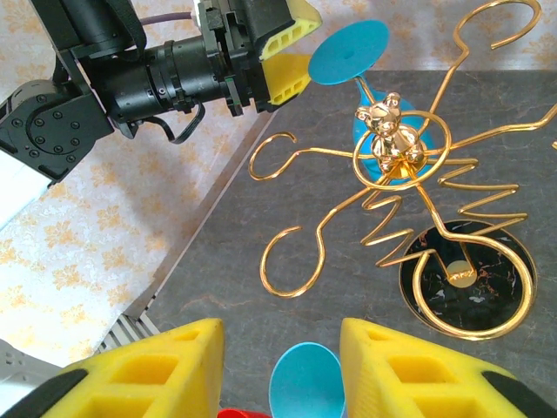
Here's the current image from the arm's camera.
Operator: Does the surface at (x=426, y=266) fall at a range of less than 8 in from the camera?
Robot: No
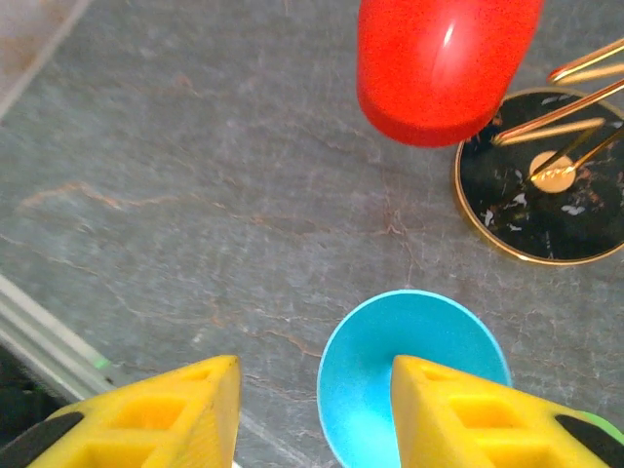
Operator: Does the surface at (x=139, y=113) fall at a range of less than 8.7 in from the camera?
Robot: No
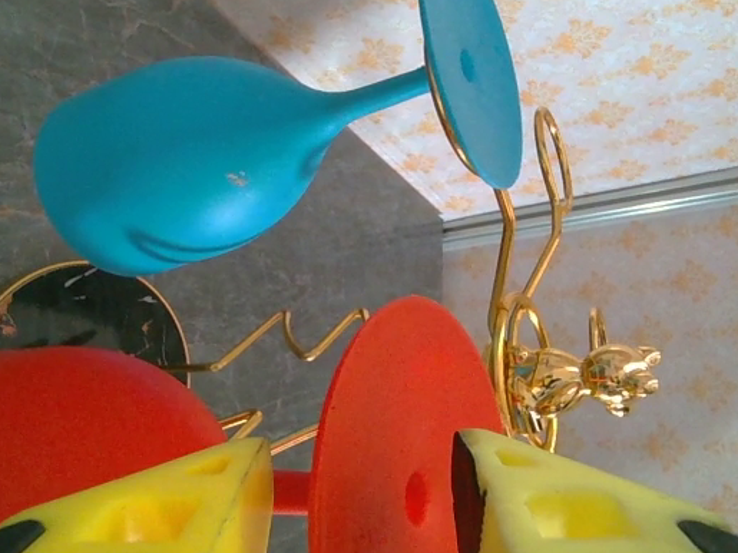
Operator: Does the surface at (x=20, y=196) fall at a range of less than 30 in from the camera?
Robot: Yes
